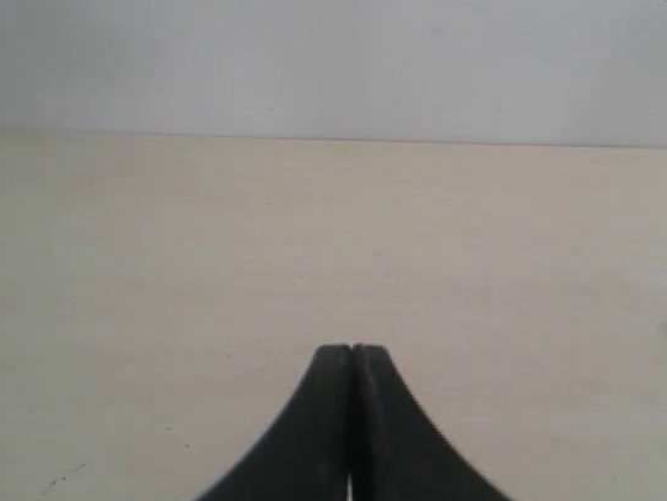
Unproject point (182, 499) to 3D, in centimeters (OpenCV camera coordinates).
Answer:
(-7.3, 12.1, 30.6)

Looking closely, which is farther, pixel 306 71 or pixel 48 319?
pixel 306 71

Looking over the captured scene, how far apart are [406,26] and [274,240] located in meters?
0.26

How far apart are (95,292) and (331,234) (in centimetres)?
18.4

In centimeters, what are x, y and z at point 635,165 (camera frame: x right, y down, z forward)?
(31.5, -8.9, 63.0)

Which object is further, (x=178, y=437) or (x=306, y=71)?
(x=306, y=71)

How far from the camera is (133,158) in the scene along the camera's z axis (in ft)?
2.02

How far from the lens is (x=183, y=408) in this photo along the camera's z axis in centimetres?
35.2

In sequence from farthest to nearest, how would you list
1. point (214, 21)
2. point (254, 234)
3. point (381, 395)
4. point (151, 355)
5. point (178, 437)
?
point (214, 21) → point (254, 234) → point (151, 355) → point (178, 437) → point (381, 395)

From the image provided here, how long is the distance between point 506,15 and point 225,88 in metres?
0.29

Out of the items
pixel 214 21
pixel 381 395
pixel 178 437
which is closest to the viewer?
pixel 381 395

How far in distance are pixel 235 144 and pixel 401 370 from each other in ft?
1.19

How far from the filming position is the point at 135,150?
63.1 cm

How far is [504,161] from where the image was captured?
0.63 m

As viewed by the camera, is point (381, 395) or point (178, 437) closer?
point (381, 395)

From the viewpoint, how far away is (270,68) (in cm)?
61.3

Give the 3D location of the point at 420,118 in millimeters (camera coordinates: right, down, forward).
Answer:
(93, -142, 644)

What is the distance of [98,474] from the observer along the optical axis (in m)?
0.32

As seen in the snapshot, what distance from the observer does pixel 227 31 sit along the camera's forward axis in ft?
1.94

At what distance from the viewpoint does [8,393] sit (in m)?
0.36

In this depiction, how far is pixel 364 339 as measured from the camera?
1.316 feet

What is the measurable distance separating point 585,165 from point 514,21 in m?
0.17

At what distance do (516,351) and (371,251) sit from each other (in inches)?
5.60
